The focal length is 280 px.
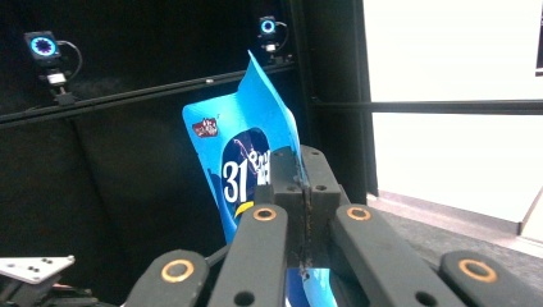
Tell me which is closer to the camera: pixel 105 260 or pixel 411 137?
pixel 105 260

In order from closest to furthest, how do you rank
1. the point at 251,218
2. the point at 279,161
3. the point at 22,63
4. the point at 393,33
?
1. the point at 251,218
2. the point at 279,161
3. the point at 22,63
4. the point at 393,33

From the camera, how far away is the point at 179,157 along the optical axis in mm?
1246

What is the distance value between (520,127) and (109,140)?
5.778 ft

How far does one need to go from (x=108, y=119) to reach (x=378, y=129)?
1513 mm

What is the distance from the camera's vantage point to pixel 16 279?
12.51 inches

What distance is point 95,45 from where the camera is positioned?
3.308 ft

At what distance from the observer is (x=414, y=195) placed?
5.749 ft

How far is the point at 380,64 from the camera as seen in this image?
1662 mm

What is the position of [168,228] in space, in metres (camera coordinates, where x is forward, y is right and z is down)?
(1.276, -0.471, 0.346)

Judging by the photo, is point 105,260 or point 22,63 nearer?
point 22,63

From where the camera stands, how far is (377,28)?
1599 mm

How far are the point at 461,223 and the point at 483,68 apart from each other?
827 millimetres

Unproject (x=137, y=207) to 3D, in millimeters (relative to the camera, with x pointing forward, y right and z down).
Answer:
(1185, -569, 234)

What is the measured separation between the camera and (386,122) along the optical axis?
1743 millimetres

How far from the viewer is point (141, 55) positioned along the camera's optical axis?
109.7 cm

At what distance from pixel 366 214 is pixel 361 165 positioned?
1.386 m
